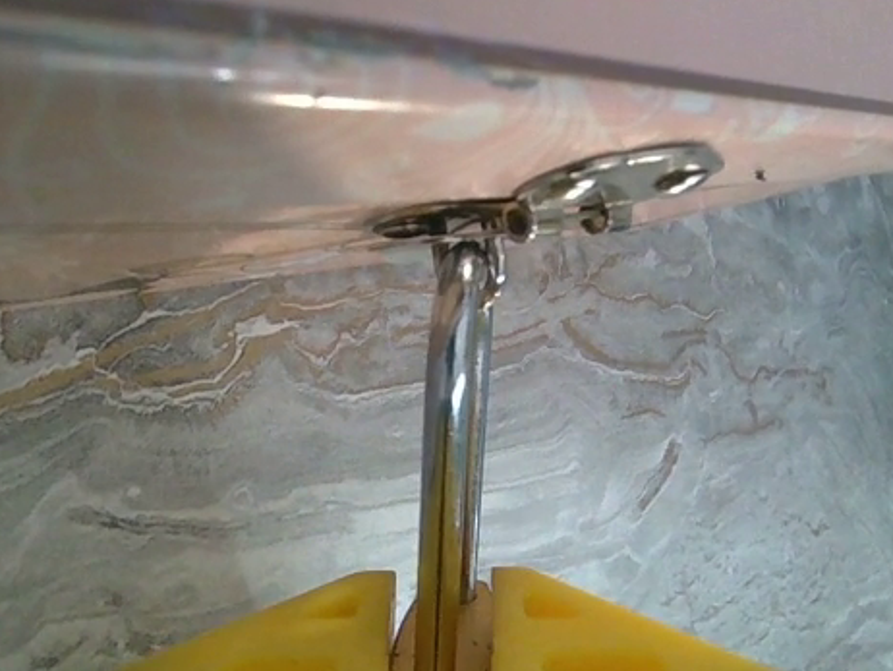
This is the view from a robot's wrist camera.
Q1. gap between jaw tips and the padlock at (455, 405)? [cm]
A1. approximately 3.5 cm

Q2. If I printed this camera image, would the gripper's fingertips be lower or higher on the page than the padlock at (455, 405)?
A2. lower

